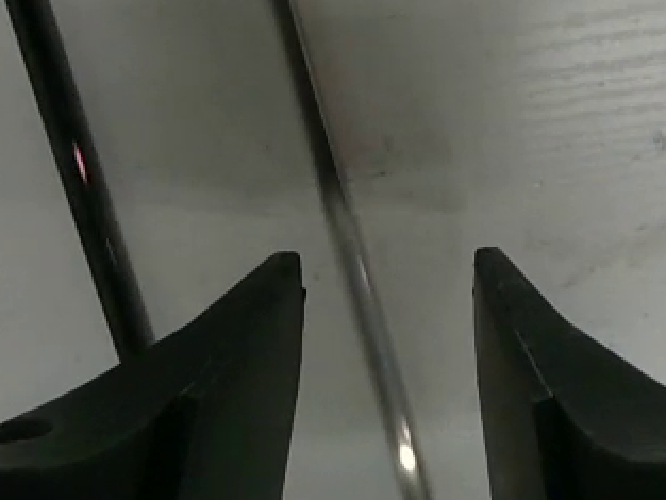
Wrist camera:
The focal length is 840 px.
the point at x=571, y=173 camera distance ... 15.4 cm.
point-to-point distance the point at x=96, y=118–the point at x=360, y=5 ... 5.3 cm.
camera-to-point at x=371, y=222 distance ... 16.5 cm.
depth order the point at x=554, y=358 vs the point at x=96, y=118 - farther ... The point at x=96, y=118.
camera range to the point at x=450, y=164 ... 15.5 cm.
